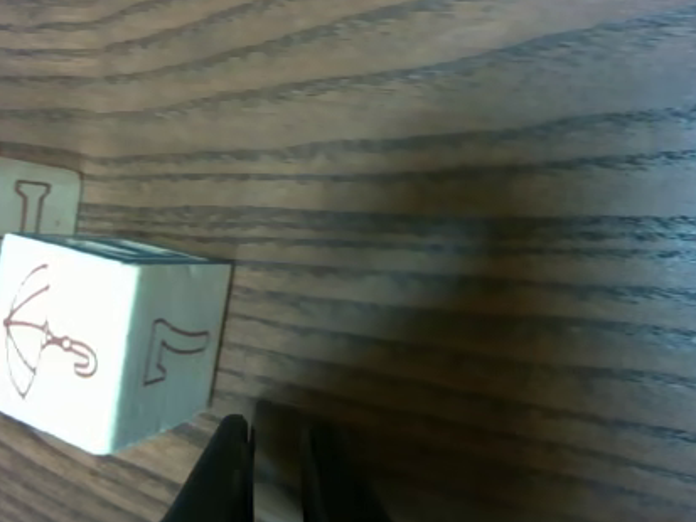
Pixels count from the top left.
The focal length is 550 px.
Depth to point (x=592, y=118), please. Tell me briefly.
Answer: The camera is 87 millimeters from point (x=592, y=118).
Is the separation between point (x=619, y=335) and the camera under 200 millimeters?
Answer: Yep
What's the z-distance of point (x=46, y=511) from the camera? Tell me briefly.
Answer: Depth: 123 millimeters.
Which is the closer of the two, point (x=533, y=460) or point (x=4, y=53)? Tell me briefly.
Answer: Going with point (x=533, y=460).
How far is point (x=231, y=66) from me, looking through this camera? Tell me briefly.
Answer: I'd say 107 millimeters.
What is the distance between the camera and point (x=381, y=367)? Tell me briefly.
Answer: Maybe 97 millimeters.
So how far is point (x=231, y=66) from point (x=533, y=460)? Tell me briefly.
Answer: Approximately 89 millimeters.
